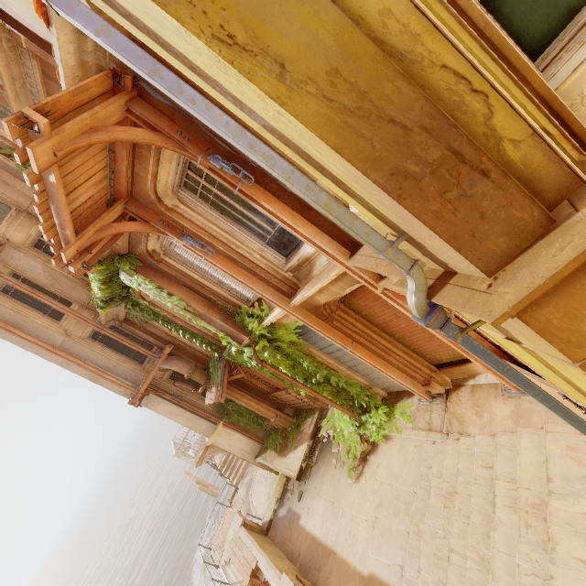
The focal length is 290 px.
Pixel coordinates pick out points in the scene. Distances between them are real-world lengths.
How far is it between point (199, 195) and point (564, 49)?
17.6 ft

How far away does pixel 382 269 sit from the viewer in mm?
3570

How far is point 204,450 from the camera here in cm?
1381

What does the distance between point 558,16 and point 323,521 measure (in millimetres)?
10887

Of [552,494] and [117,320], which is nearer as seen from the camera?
[552,494]

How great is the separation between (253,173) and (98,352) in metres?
12.5

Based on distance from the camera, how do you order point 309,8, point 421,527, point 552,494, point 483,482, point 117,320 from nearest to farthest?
1. point 309,8
2. point 552,494
3. point 483,482
4. point 421,527
5. point 117,320

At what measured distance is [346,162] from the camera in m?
1.79

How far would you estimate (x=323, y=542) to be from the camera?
8.20 meters

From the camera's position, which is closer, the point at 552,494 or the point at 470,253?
the point at 470,253

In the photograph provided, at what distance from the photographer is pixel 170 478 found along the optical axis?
6894 centimetres

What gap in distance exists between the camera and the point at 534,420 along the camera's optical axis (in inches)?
217

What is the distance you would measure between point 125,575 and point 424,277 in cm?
8293

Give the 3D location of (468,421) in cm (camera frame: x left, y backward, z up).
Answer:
(-393, -656, -288)

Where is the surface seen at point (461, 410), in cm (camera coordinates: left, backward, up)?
(-394, -684, -275)

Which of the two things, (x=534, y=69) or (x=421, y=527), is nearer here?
(x=534, y=69)

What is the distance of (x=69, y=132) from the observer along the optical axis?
335cm

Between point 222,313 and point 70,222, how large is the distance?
4.36 m

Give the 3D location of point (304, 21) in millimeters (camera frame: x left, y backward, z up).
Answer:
(-58, -1485, 1376)

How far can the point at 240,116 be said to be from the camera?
2225mm

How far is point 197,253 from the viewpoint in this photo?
6.15 m

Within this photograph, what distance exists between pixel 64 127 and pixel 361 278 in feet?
14.4

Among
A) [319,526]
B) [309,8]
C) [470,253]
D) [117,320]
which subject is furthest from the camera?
[117,320]
